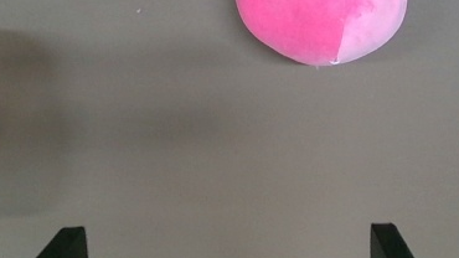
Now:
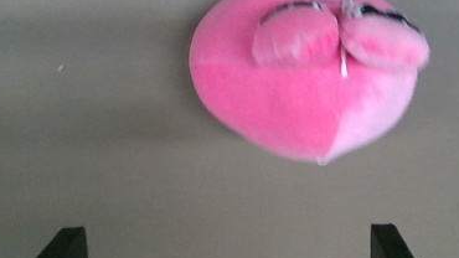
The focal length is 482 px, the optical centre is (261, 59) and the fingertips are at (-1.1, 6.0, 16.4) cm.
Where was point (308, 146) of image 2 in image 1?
[323, 48]
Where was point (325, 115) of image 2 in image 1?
[334, 21]
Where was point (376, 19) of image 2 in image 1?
out of view
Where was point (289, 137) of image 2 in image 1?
[309, 41]
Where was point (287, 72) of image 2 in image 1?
out of view
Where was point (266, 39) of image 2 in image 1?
out of view
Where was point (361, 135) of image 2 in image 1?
[361, 39]
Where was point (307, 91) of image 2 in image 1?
[319, 3]
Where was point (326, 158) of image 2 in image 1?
[337, 58]
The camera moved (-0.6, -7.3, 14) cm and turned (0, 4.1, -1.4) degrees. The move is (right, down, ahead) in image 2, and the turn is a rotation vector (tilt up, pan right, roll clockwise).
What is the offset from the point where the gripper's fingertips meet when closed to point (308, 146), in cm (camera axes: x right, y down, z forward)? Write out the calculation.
Match in image 1: (323, 48)
Lens distortion: small
Without the rotation = (323, 48) rotated by (0, -4.1, 1.4) degrees = (288, 49)
Disparity in y = 49 − 146 = -97 px
Pixels from centre = 49 − 59 = -10 px
Depth = (focal length × move down − pixels from centre × move ahead) ÷ disparity = (482 × (-7.3) − (-10) × 14) ÷ (-97) = (-3518.6 − (-140)) ÷ (-97) = -3378.6 ÷ (-97) = 34.8 cm
Right of the camera = (x − centre x) × depth ÷ focal length = (308 − 261) × 34.8 ÷ 482 = 3.4 cm
Down from the camera = (y − centre y) × depth ÷ focal length = (146 − 59) × 34.8 ÷ 482 = 6.3 cm
Offset = (right, down, depth) − fingertips = (3.4, 6.3, 34.8) − (-1.1, 6.0, 16.4) = (4.5, 0.3, 18.4) cm
Between the fingers? no
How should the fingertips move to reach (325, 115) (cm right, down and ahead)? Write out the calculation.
Match in image 1: (334, 21)
Lens distortion: small
Without the rotation = (334, 21) rotated by (0, -4.1, 1.4) degrees = (300, 23)
Disparity in y = 23 − 115 = -92 px
Pixels from centre = 23 − 59 = -36 px
Depth = (focal length × move down − pixels from centre × move ahead) ÷ disparity = (482 × (-7.3) − (-36) × 14) ÷ (-92) = (-3518.6 − (-504)) ÷ (-92) = -3014.6 ÷ (-92) = 32.8 cm
Right of the camera = (x − centre x) × depth ÷ focal length = (325 − 261) × 32.8 ÷ 482 = 4.4 cm
Down from the camera = (y − centre y) × depth ÷ focal length = (115 − 59) × 32.8 ÷ 482 = 3.8 cm
Offset = (right, down, depth) − fingertips = (4.4, 3.8, 32.8) − (-1.1, 6.0, 16.4) = (5.5, -2.2, 16.4) cm
Between the fingers? no
